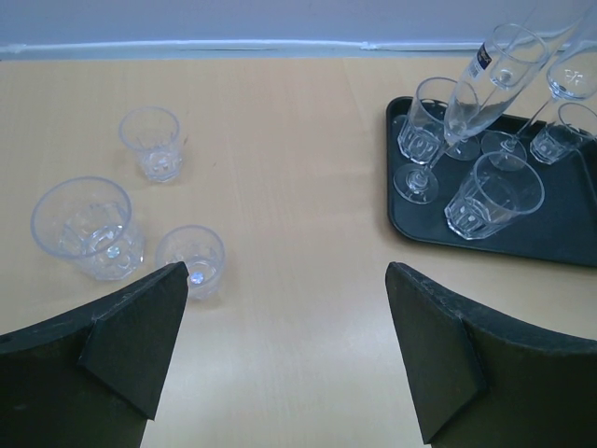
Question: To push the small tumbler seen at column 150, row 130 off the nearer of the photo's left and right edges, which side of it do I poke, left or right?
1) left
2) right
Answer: 2

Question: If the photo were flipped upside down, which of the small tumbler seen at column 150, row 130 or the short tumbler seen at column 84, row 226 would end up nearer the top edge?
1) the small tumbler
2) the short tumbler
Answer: 2

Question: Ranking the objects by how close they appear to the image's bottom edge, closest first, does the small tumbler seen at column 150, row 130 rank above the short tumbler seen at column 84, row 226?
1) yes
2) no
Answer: 2

